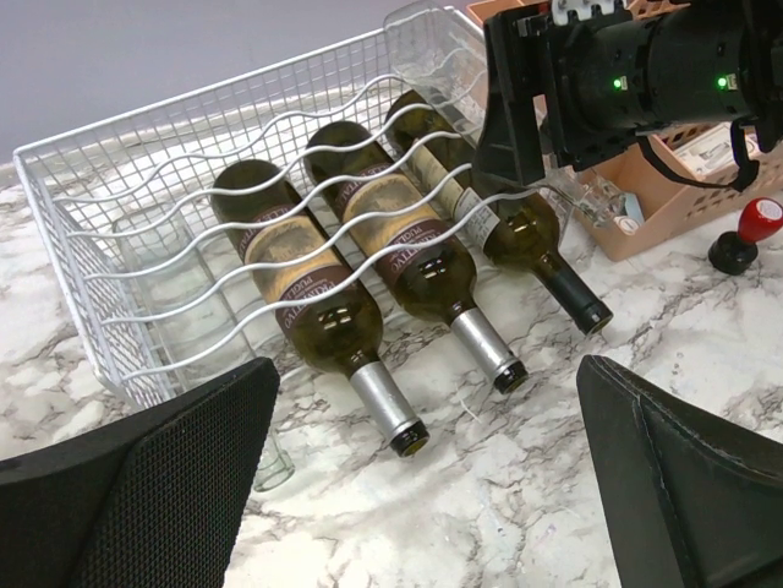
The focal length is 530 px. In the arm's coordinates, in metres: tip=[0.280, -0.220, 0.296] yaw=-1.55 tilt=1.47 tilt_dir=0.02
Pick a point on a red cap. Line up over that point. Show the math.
Red cap: at (762, 219)
Spot straight below the gripper: (415, 544)
Gap right in the picture ~ 0.298 m
Gap up in the picture ~ 0.254 m
Picture right, in the arm's axes = (cos(yaw), sin(yaw)) = (cos(-1.55), sin(-1.55)) = (0.021, -1.000)
Picture up, in the arm's axes = (-sin(yaw), cos(yaw)) = (1.000, 0.021)
Move = gap right * picture right + gap up * picture up = 0.298 * (0.021, -1.000) + 0.254 * (1.000, 0.021) = (0.260, -0.293) m
Target = tip + move = (0.280, -0.220) + (0.260, -0.293) = (0.540, -0.513) m
Length of the move = sqrt(0.260**2 + (-0.293)**2) = 0.392 m
Lined up before the move (within 0.02 m)? 0.392 >= 0.02, so no
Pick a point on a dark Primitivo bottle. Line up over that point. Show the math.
Dark Primitivo bottle: at (514, 229)
Spot straight below the gripper: (415, 544)
Gap right in the picture ~ 0.075 m
Gap up in the picture ~ 0.236 m
Picture right, in the arm's axes = (cos(yaw), sin(yaw)) = (cos(-1.55), sin(-1.55)) = (0.021, -1.000)
Picture up, in the arm's axes = (-sin(yaw), cos(yaw)) = (1.000, 0.021)
Move = gap right * picture right + gap up * picture up = 0.075 * (0.021, -1.000) + 0.236 * (1.000, 0.021) = (0.238, -0.070) m
Target = tip + move = (0.280, -0.220) + (0.238, -0.070) = (0.518, -0.290) m
Length of the move = sqrt(0.238**2 + (-0.070)**2) = 0.248 m
Lined up before the move (within 0.02 m)? 0.248 >= 0.02, so no
